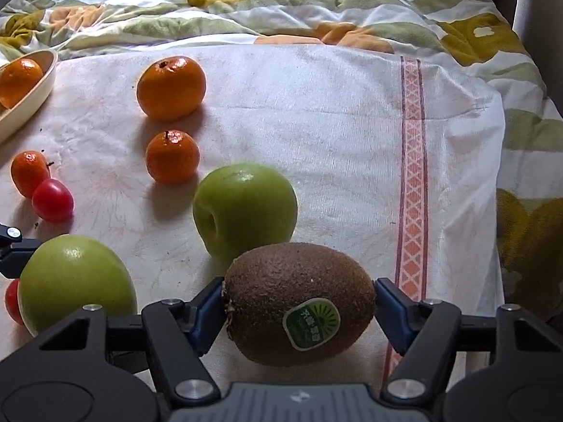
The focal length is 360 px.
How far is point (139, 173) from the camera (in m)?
0.249
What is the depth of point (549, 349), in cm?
6.4
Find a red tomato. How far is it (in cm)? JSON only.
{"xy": [52, 199], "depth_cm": 21.2}
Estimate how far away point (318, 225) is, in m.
0.209
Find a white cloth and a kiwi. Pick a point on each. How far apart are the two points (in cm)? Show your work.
White cloth: pixel (385, 147), depth ≈ 24.5 cm
Kiwi: pixel (299, 302), depth ≈ 11.2 cm
Difference in the image plane ≈ 9.2 cm
Depth difference = 24.5 − 11.2 = 13.3 cm
Total distance = √(difference in the image plane² + depth difference²) = √(9.2² + 13.3²) = 16.2 cm
